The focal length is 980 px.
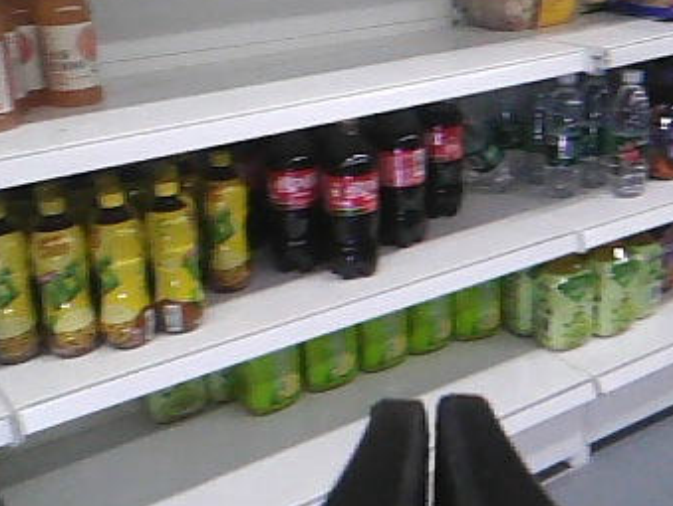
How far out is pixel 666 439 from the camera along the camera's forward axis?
1735 millimetres

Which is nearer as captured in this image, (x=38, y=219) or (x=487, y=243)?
(x=38, y=219)

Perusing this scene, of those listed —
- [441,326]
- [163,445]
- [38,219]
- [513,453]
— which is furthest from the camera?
[441,326]

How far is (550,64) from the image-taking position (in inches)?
56.75

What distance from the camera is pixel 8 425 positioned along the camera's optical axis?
1.189 m

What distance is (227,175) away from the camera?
54.71 inches

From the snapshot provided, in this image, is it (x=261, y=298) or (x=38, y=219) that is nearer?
(x=38, y=219)

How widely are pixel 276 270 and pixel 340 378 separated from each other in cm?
24.4

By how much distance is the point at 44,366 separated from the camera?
1.287m

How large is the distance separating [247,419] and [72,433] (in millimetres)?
266

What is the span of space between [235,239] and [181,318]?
0.146m

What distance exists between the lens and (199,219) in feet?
4.558

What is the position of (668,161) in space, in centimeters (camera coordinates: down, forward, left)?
(-16.9, 176.9, -61.0)

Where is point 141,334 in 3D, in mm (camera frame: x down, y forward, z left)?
(106, 1312, 252)

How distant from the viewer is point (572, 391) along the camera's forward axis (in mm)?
1616

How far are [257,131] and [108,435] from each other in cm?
60.1

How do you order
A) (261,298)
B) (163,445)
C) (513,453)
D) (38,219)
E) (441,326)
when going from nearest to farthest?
(513,453) < (38,219) < (261,298) < (163,445) < (441,326)

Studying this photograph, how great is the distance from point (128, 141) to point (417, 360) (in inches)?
29.31

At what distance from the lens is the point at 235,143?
146.9cm

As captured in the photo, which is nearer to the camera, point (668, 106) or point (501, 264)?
point (501, 264)

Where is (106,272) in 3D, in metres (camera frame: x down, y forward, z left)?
(0.024, 1.271, 0.289)

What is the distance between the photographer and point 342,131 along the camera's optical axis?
1463 millimetres

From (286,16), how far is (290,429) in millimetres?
653
